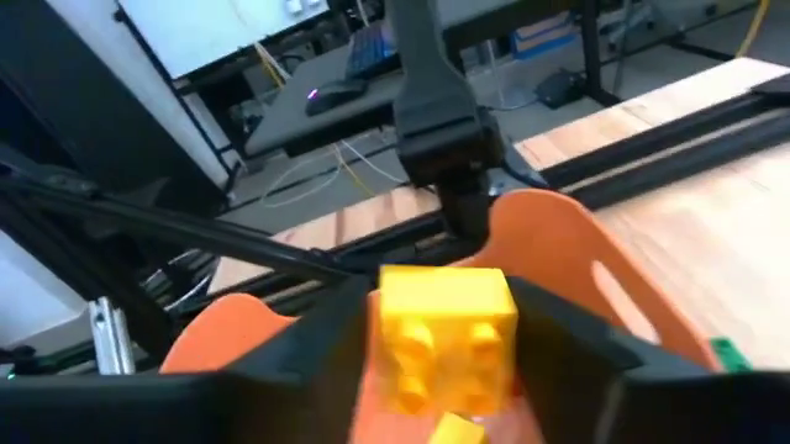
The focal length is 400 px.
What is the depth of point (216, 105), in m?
3.058
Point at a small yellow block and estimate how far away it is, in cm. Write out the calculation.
Pixel: (448, 316)
Edge pixels: (443, 410), (450, 268)
Span in the image = sqrt((450 - 443)^2 + (410 - 268)^2) = 142 px
True span ≈ 3.4 cm
Distance = focal length * true span / span in the image = 400 * 3.4 / 142 = 9.6 cm
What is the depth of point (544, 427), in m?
0.082
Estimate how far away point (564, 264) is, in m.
0.259
